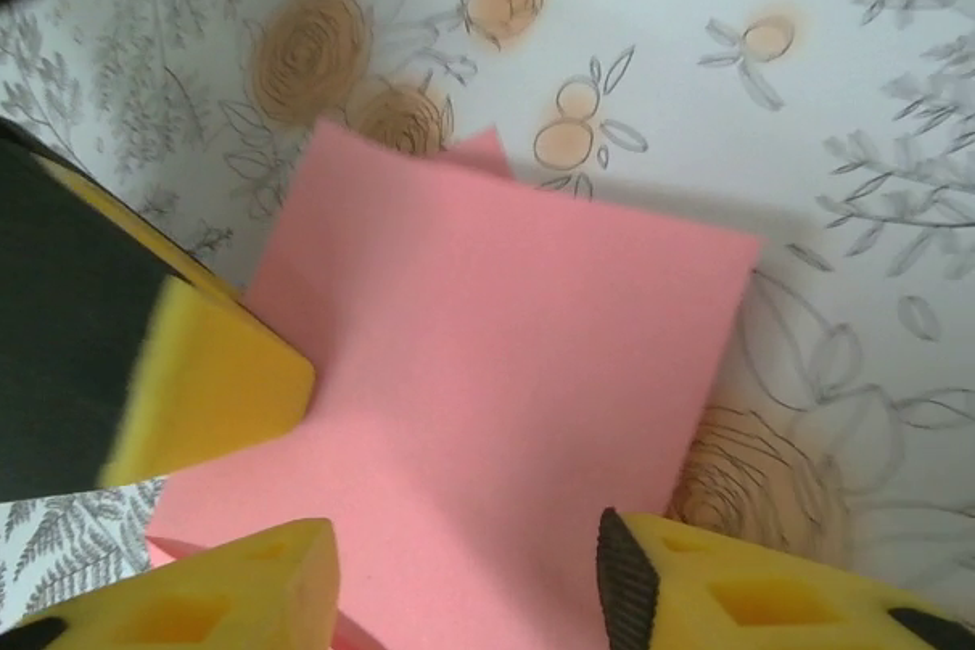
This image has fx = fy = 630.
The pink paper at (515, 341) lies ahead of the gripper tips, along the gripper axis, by 3.9 centimeters.
